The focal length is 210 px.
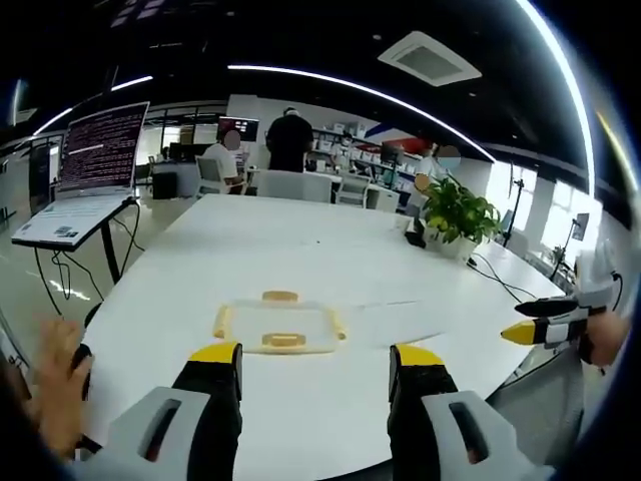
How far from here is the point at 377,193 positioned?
130.99 inches

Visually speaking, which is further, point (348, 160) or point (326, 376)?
point (348, 160)

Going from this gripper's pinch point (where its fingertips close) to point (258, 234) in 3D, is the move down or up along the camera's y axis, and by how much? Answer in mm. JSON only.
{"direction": "up", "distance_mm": 91}

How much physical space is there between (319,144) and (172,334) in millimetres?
5823

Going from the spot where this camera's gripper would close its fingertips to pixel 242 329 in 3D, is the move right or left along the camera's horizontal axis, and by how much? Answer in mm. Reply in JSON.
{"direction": "left", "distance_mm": 112}

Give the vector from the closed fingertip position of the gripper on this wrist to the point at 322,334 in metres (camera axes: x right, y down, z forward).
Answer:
(0.010, 0.086, 0.193)

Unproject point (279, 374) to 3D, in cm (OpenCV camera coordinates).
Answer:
(-4.9, 16.4, 23.8)

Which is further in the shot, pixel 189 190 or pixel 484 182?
pixel 484 182

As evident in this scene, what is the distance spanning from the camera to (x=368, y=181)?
3.175 metres

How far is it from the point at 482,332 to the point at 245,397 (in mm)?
493

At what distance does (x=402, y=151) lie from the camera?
13.340 ft

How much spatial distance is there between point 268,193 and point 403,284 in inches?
36.68

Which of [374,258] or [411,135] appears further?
[411,135]

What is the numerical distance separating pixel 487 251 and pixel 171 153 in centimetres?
590.0

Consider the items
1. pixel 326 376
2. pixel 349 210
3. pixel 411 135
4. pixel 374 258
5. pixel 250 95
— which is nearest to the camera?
pixel 326 376

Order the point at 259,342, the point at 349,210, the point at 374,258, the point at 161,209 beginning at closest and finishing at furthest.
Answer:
the point at 259,342 < the point at 374,258 < the point at 349,210 < the point at 161,209

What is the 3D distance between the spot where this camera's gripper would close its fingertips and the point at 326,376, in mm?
173

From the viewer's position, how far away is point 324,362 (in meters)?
0.269

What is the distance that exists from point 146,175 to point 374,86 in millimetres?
5468

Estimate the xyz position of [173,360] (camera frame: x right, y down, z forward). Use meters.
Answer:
(-0.194, 0.151, 0.207)

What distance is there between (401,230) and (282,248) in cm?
57.8

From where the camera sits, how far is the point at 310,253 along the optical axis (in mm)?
587

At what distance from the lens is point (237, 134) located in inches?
107.29

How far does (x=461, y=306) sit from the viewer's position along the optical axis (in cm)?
44.6

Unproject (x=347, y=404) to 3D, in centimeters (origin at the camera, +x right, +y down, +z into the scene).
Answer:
(3.7, 19.4, 20.9)

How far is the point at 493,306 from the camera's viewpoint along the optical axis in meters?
0.456

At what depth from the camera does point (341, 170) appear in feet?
13.403
